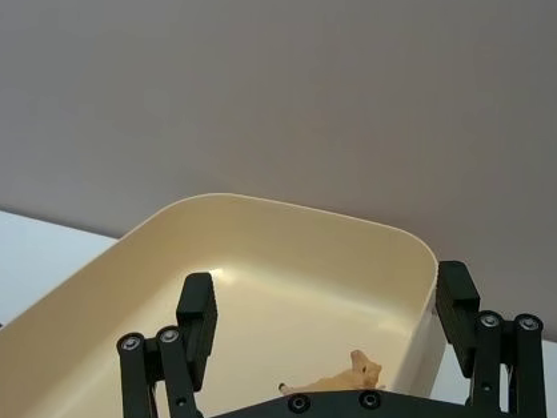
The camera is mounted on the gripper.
ok so point x=425, y=147 and point x=1, y=72, which one is further away from the camera in this shot
Reply in plain English.
=> Point x=1, y=72 is more distant.
Please report the distance between the lens and point x=340, y=37. A rough figure will do. Reply in plain English.
=> Maybe 337 millimetres.
what is distance of point x=332, y=333 to the camera
A rough figure will do. Reply in plain English.
=> Close to 426 millimetres.
depth of point x=548, y=176
A rough figure will do. Reply in plain English.
=> Its depth is about 322 millimetres.
At what distance from the camera does point x=76, y=21 appear? A rough figure will do. Reply in plain English.
=> Its depth is about 442 millimetres.
How much distance separates the camera from point x=41, y=9? A rough figure will do. Reply in plain English.
=> Approximately 453 millimetres.
What is the distance between point x=548, y=176 and point x=41, y=9, measured point to point? A rough figure will do. Reply in plain English.
=> Around 426 millimetres.
